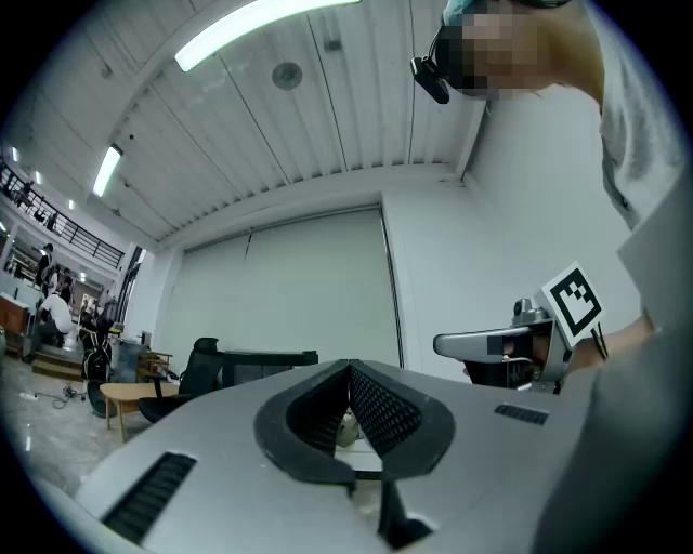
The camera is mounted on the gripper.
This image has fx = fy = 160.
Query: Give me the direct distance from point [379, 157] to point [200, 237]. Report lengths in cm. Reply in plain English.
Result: Around 285 centimeters, point to point.
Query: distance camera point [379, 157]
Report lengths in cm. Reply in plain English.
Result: About 157 centimeters.
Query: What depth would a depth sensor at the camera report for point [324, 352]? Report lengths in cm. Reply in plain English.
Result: It's about 136 centimeters away.
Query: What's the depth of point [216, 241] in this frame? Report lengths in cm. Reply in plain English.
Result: Close to 221 centimeters.
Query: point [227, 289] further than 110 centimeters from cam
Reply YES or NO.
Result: YES
